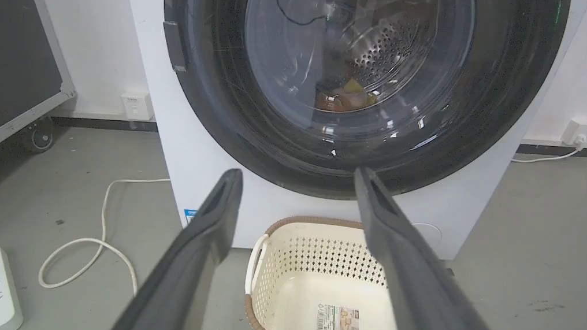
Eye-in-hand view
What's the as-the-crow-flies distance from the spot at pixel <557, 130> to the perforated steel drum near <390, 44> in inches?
41

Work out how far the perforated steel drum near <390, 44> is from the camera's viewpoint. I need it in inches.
16

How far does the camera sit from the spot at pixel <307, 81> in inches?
18

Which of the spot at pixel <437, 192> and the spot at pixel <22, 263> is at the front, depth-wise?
spot at pixel <437, 192>

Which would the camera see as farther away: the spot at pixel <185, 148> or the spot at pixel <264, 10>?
spot at pixel <185, 148>

